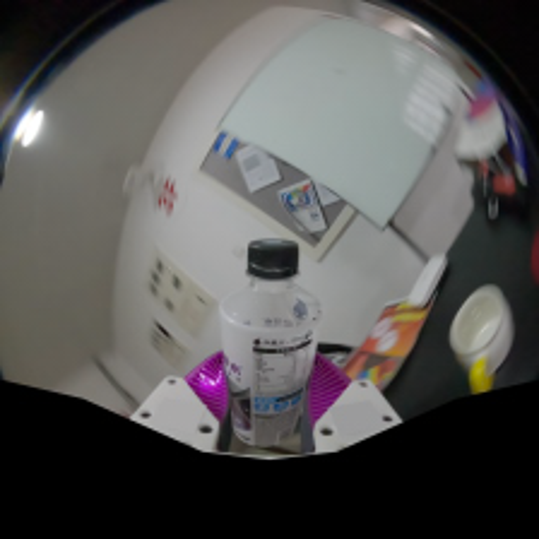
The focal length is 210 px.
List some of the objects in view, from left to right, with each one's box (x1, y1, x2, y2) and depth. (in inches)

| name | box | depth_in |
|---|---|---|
| white light switch panel | [152, 322, 188, 368] | 77.8 |
| gray bulletin board | [200, 142, 356, 260] | 48.3 |
| white paper sheet | [313, 180, 339, 207] | 43.0 |

